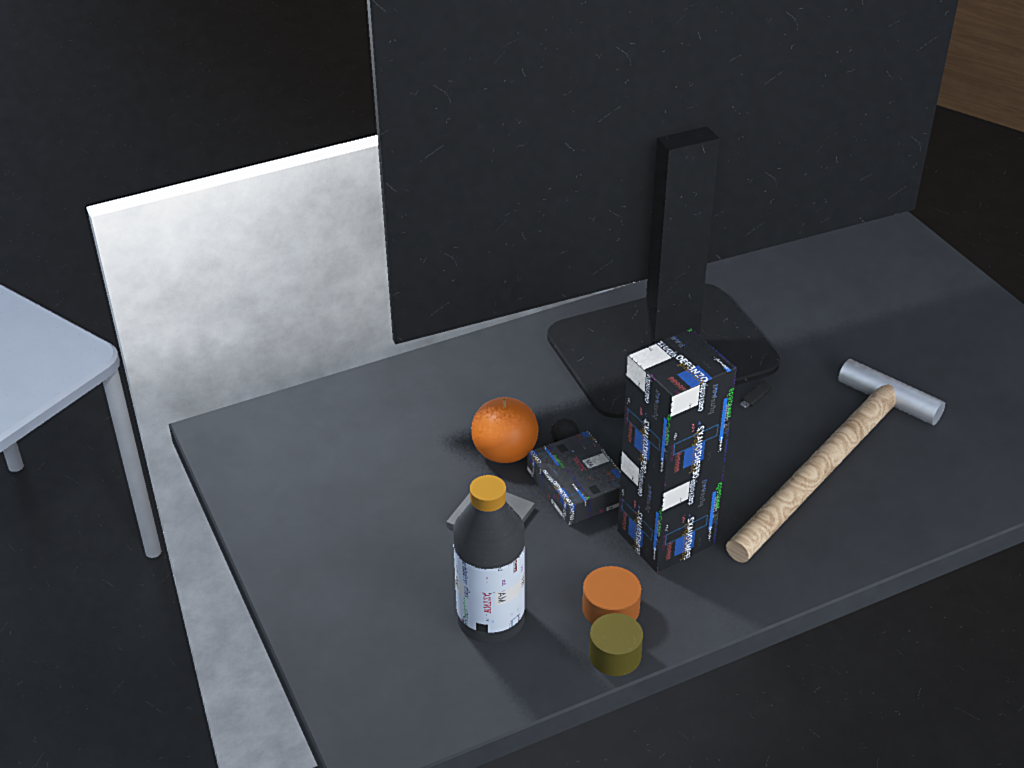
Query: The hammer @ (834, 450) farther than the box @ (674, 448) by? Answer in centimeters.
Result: Depth difference is 19 cm.
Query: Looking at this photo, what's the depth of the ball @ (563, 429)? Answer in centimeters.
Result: Its depth is about 146 cm.
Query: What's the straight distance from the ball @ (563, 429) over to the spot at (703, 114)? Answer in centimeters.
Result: roughly 34 cm
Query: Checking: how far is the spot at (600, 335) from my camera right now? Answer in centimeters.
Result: It's roughly 160 cm from the lens.
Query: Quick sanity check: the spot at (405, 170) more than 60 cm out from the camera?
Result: yes
